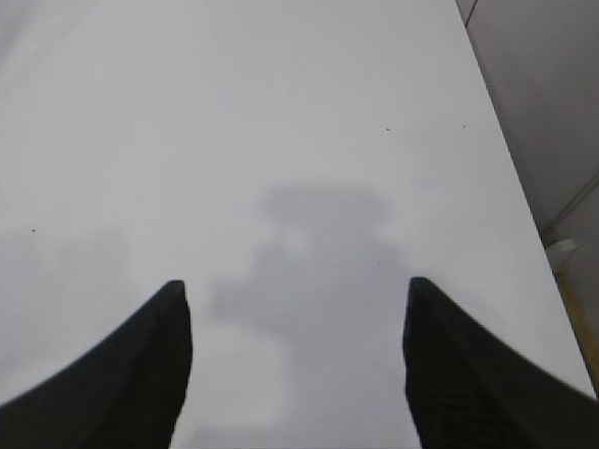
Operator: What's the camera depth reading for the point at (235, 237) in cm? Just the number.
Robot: 39.5
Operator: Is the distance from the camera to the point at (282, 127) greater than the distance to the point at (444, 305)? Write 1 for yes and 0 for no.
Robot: 1
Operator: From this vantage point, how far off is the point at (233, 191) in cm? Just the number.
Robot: 41.9
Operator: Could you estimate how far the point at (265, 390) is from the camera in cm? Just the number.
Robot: 33.4
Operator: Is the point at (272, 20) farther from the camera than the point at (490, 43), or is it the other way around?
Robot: point at (490, 43)
